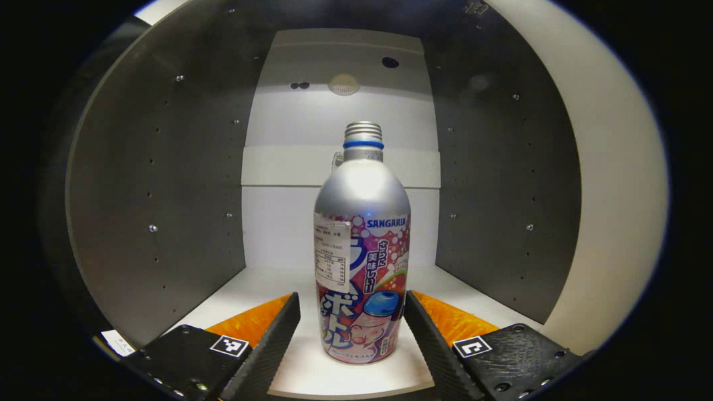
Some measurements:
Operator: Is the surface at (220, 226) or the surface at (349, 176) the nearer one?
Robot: That would be the surface at (349, 176).
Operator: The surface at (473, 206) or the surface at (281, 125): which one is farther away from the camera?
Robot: It would be the surface at (281, 125).
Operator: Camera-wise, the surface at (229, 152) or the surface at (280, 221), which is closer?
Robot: The surface at (229, 152) is the nearer one.
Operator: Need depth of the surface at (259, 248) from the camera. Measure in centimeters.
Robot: Estimated at 33.1 centimetres.
